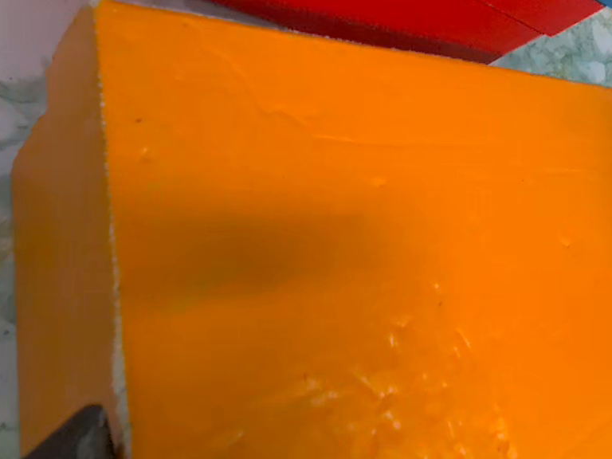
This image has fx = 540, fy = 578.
Prompt: i need the depth for the point at x=531, y=370
A rough figure will do.
Response: 18 cm.

Prompt: Say the depth of the point at x=6, y=313. A rough figure will do.
Response: 20 cm.

Prompt: is the point at x=355, y=16 more distant from the lens than the point at x=176, y=382
Response: Yep.

Prompt: I need to know which of the point at x=17, y=377 and the point at x=278, y=284 is farther from the camera.
Response: The point at x=17, y=377.

Prompt: In this picture, how far from the camera is the point at x=562, y=249? A rough figure will do.
Response: 20 cm.

